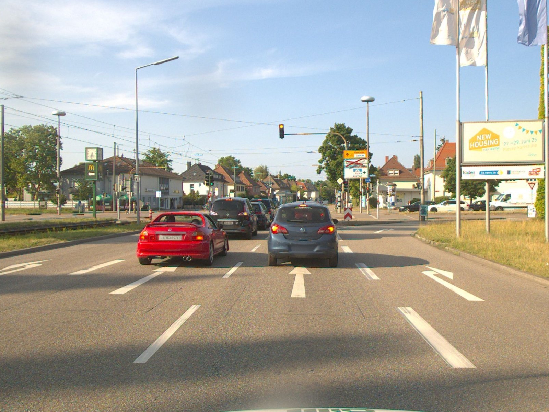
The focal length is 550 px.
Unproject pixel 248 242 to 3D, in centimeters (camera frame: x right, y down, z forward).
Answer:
(-97, 129, 2067)

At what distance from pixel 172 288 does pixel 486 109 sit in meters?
18.2

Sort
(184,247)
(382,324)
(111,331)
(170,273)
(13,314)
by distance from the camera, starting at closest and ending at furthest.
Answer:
1. (111,331)
2. (382,324)
3. (13,314)
4. (170,273)
5. (184,247)

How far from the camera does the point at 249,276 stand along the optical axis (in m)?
11.4

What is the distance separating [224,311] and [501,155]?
16188mm

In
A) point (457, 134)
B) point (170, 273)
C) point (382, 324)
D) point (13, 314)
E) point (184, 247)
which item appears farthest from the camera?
point (457, 134)

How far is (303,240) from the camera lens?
1281 centimetres

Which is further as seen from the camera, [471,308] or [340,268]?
[340,268]

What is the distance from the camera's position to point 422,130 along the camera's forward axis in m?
43.9

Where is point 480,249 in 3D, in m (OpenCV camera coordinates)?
(6.24, 1.26, 16.50)

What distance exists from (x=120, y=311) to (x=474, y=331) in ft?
15.3

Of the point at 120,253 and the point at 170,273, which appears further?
the point at 120,253

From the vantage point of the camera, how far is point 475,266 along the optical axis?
13.4 meters

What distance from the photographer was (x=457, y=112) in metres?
20.8

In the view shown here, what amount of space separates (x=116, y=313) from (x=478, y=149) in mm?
16858

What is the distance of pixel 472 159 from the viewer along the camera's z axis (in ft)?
68.3

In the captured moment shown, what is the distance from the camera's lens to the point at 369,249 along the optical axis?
1797cm

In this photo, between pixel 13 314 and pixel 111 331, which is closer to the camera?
pixel 111 331

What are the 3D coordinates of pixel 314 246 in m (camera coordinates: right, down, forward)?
(0.93, 0.90, 12.87)

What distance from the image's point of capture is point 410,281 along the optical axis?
10.8 metres

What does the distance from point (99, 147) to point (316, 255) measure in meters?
35.6

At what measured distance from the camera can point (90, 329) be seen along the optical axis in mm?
6692

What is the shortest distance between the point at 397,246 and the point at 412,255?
10.3ft
